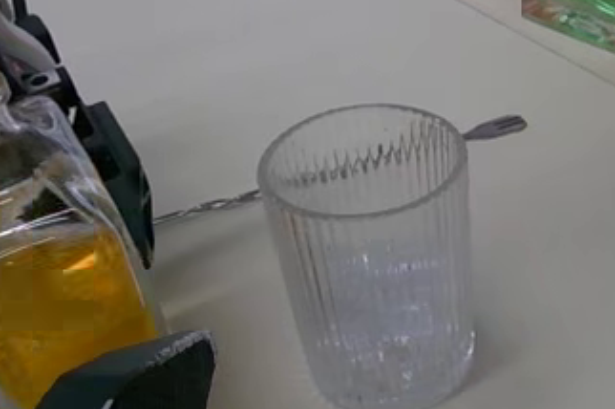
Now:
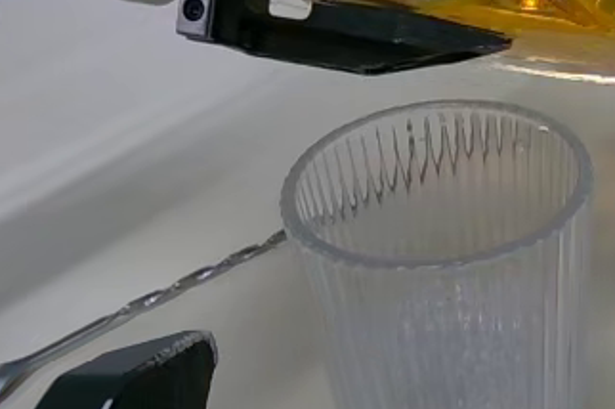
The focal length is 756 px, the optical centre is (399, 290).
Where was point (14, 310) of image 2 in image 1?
hidden
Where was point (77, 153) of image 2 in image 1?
[203, 79]
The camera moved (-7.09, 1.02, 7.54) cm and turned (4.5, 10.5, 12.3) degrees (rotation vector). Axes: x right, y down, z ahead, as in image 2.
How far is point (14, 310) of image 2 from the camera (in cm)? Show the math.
Same point in image 1: hidden, so can't triangulate
Depth by eye ≈ 29.4 cm
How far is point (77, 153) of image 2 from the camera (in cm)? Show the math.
Same point in image 1: (203, 79)
Lens distortion: small
With the camera's turn undone = (203, 79) rotated by (-4.5, -10.5, -12.3) degrees = (14, 193)
Shift in x = 14 - 77 = -63 px
Pixels from centre = 14 - 399 = -385 px
Depth = (focal length · move right - pixels from centre · move ahead) / shift = (756 · (-7.09) - (-385) · 7.54) / (-63) = (-5360.04 - (-2902.9)) / (-63) = -2457.14 / (-63) = 39.0 cm
